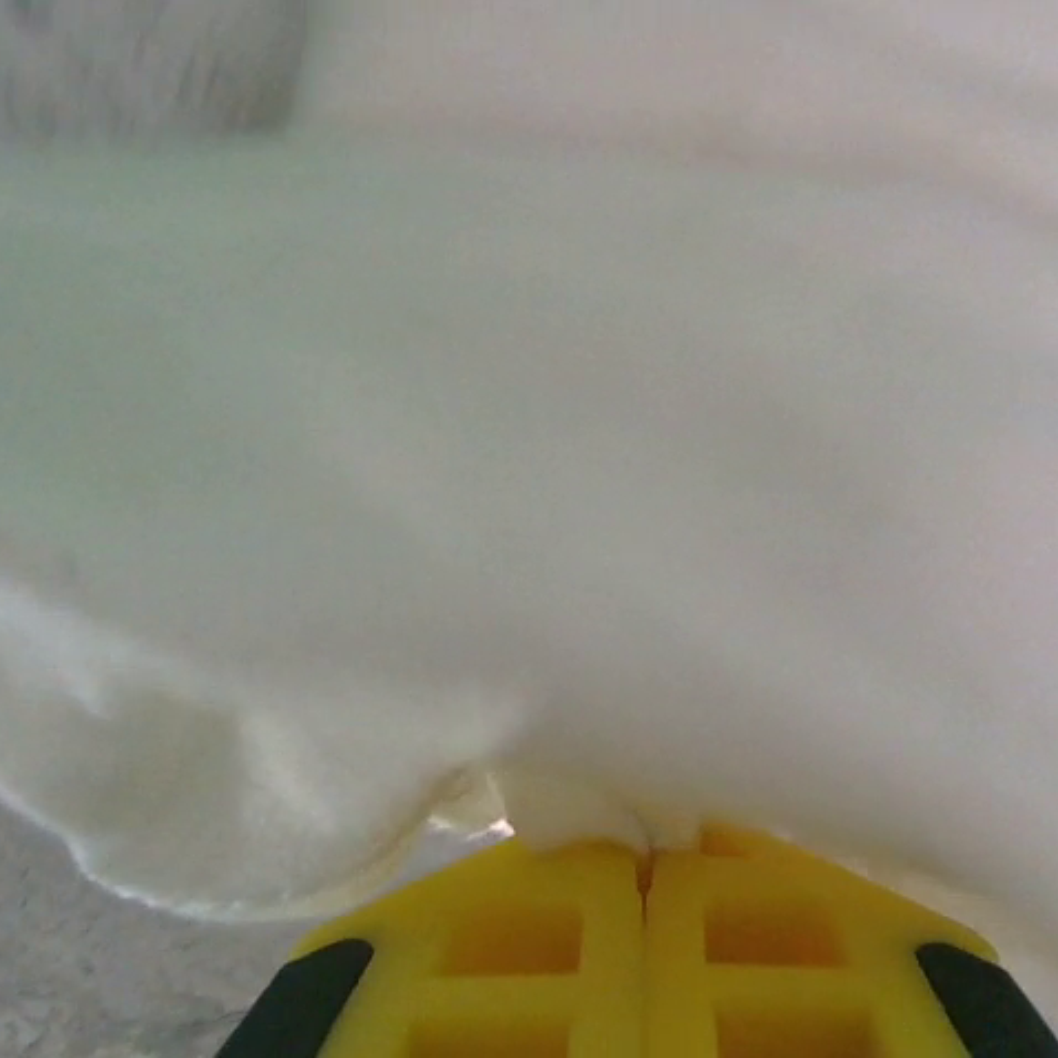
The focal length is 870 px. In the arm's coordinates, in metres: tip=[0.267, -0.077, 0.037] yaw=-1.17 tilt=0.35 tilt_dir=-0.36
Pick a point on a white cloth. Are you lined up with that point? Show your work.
White cloth: pixel (789, 428)
Spot straight below the gripper: (616, 796)
Offset right in the picture ~ 0.024 m
Offset up in the picture ~ 0.043 m
Picture right, in the arm's axes = (cos(yaw), sin(yaw)) = (cos(-1.17), sin(-1.17)) = (0.390, -0.921)
Picture up, in the arm's axes = (-sin(yaw), cos(yaw)) = (0.921, 0.390)
Move = offset right * picture right + offset up * picture up = 0.024 * (0.390, -0.921) + 0.043 * (0.921, 0.390) = (0.049, -0.005) m
Goal = tip + move = (0.267, -0.077) + (0.049, -0.005) = (0.316, -0.082) m
Length of the move = sqrt(0.049**2 + (-0.005)**2) = 0.049 m
Lined up (within 0.02 m)? 0.049 >= 0.02, so no
